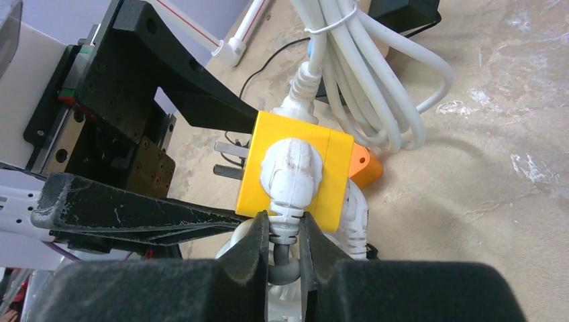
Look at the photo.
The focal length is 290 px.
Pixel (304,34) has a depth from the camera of 445 mm.
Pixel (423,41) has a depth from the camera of 300 mm.
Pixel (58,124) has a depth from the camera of 126 mm.
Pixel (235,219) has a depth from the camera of 173 mm.
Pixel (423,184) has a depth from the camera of 249 mm.
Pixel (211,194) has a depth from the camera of 459 mm.
